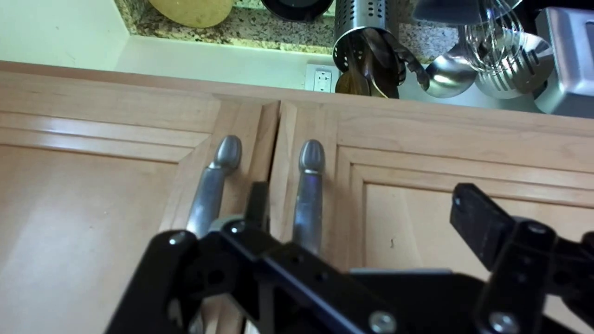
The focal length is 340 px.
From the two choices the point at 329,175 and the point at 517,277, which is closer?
the point at 517,277

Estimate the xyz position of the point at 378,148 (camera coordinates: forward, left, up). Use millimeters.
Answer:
(216, -51, 13)

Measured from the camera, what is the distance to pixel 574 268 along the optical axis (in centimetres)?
11.2

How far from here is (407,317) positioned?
0.080 m

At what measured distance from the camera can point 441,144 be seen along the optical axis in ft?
0.718

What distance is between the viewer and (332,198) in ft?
0.650

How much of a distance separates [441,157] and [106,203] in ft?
0.683

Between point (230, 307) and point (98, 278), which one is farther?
point (98, 278)

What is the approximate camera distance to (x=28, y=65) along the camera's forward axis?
0.862 feet

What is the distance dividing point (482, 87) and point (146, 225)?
0.567 metres

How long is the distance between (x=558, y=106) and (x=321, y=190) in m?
0.539

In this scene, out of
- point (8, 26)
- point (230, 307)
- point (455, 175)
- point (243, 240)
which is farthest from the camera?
point (8, 26)

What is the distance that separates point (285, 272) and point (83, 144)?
7.60 inches

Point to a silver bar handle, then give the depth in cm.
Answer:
(309, 204), 17.2 cm

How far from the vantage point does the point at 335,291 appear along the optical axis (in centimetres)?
7.9

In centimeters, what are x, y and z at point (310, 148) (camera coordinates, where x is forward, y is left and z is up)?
(20.9, -0.7, 1.2)

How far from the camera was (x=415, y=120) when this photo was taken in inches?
8.96

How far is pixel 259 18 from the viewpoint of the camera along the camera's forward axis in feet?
2.399
